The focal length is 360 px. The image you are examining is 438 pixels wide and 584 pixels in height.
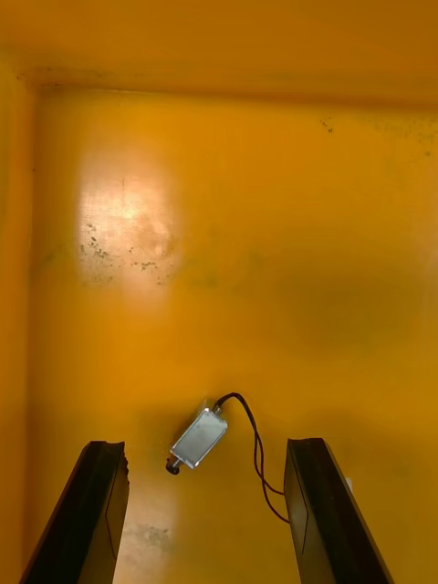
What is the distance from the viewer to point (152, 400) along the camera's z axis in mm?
136

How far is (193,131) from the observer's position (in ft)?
0.435

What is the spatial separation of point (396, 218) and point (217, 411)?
100 millimetres

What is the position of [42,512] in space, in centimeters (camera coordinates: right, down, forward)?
(-6.5, 8.9, 13.7)

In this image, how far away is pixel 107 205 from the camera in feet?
0.436

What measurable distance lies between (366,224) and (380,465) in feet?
0.308

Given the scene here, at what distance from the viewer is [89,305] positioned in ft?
0.441

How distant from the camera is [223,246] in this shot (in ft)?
0.441

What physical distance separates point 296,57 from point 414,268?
0.088m

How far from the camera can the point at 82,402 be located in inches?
5.34

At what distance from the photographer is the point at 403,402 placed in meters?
0.138

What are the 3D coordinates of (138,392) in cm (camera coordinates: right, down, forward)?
(-2.7, 4.2, 13.6)

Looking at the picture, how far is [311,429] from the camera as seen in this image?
137 millimetres

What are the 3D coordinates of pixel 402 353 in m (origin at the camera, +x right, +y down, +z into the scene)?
(0.074, 0.027, 0.137)

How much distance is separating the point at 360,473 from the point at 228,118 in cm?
14.5

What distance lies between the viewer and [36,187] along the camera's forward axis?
132mm

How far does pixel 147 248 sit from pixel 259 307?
0.155ft
